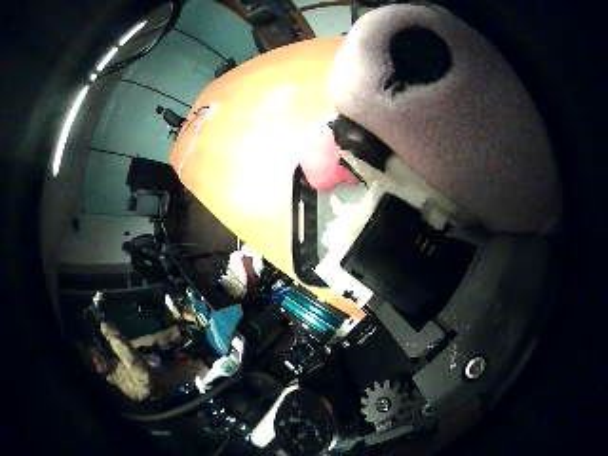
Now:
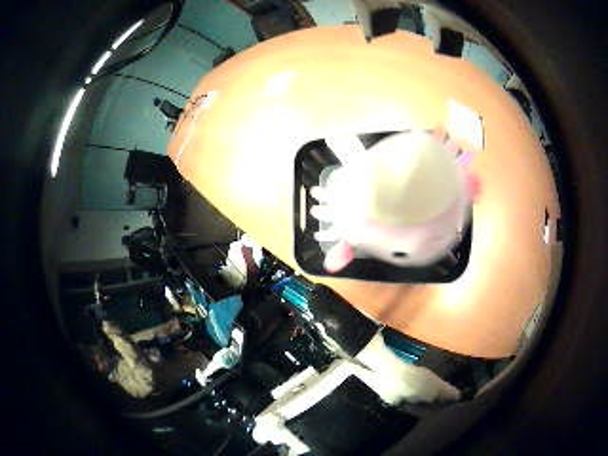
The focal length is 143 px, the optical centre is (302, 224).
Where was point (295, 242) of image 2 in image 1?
[294, 253]
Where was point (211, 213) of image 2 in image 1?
[212, 223]
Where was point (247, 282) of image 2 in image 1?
[248, 291]
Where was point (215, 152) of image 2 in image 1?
[217, 164]
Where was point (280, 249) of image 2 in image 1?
[279, 259]
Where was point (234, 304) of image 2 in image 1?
[234, 314]
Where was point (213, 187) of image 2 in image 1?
[215, 198]
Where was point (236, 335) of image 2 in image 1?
[236, 344]
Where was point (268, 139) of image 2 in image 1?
[269, 153]
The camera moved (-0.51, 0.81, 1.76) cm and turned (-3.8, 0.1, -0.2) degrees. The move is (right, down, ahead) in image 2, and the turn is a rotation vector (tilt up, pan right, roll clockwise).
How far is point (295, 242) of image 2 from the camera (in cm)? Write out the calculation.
Same point in image 1: (294, 253)
Lens distortion: small
Without the rotation = (294, 253) rotated by (3.8, -0.1, 0.2) degrees = (294, 243)
Parallax in x = 294 - 295 = -1 px, too small to triangulate
Depth ≈ 31.1 cm
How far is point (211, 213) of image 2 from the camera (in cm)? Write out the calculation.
Same point in image 1: (212, 223)
Lens distortion: too large to triangulate
Depth ≈ 209.5 cm
